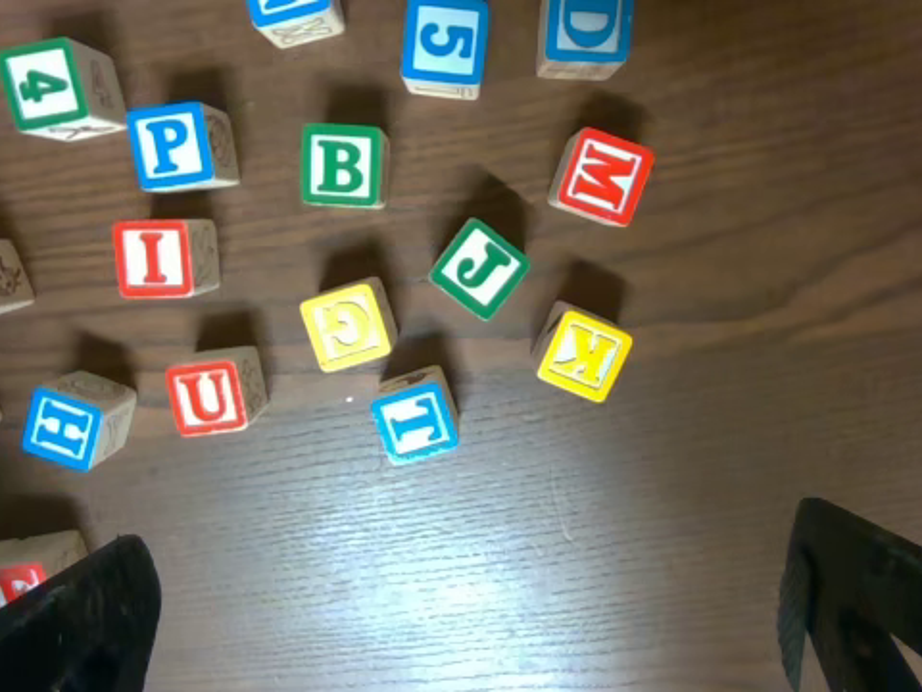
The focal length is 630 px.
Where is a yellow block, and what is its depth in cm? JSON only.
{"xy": [582, 358], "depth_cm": 25.1}
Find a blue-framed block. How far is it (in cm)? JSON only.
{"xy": [433, 41], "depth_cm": 22.9}
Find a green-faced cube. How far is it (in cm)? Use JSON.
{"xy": [58, 75], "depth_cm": 23.5}
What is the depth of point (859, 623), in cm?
8.1
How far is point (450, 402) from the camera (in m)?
0.269
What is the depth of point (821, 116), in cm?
26.0
